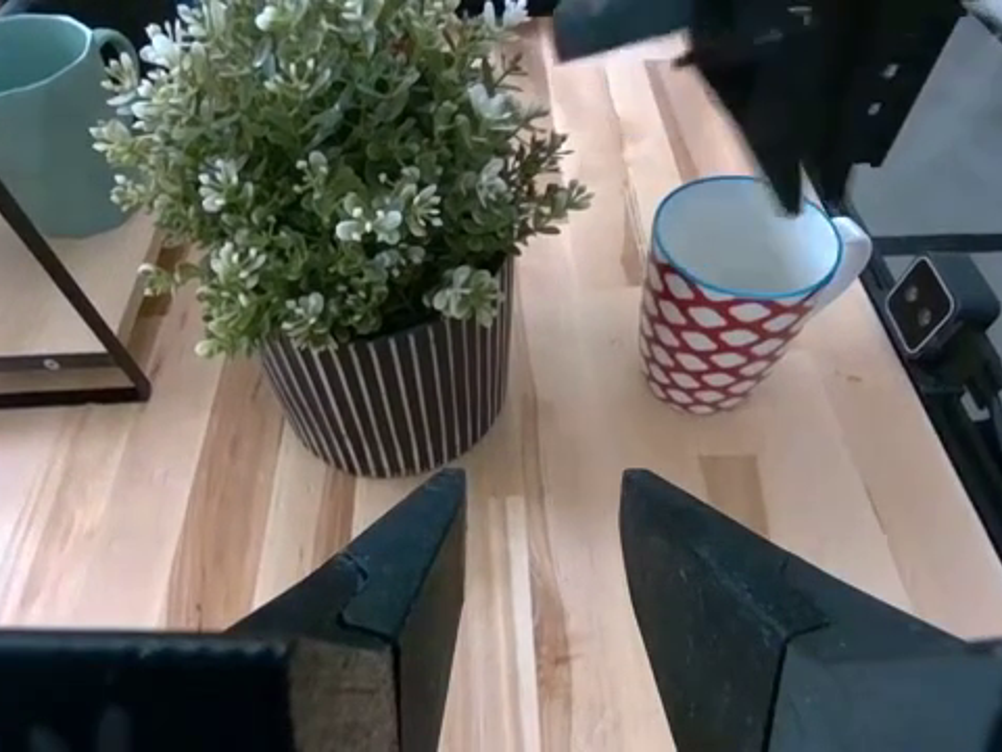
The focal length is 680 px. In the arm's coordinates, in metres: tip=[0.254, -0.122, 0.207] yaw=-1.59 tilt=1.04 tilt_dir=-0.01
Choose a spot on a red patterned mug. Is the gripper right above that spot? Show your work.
Red patterned mug: at (733, 297)
Going straight down, the gripper lands: below the image
Gap right in the image ≈ 0.092 m
Gap up in the image ≈ 0.156 m
Image right, in the arm's axes = (cos(yaw), sin(yaw)) = (cos(-1.59), sin(-1.59)) = (-0.019, -1.000)
Image up, in the arm's axes = (-sin(yaw), cos(yaw)) = (1.000, -0.019)
Move = gap right · image right + gap up · image up = 0.092 · (-0.019, -1.000) + 0.156 · (1.000, -0.019) = (0.154, -0.095) m
Target = tip + move = (0.254, -0.122) + (0.154, -0.095) = (0.408, -0.217) m
Length of the move = √(0.154² + (-0.095)²) = 0.181 m
Lined up (within 0.02 m)? 0.181 ≥ 0.02, so no
